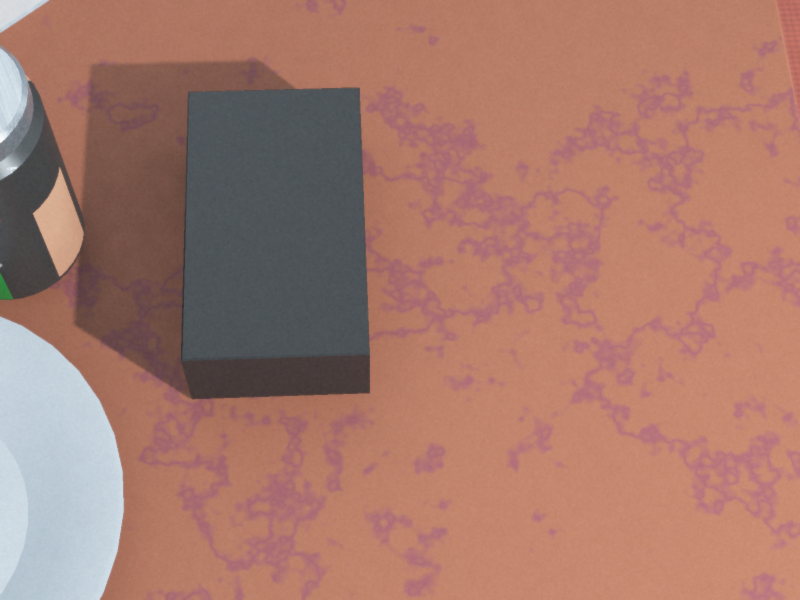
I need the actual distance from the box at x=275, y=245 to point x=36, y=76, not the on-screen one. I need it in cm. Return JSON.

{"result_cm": 18.5}

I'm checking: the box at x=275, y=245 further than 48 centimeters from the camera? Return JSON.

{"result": true}

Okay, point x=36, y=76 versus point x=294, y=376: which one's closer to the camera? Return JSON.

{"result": "point x=294, y=376"}

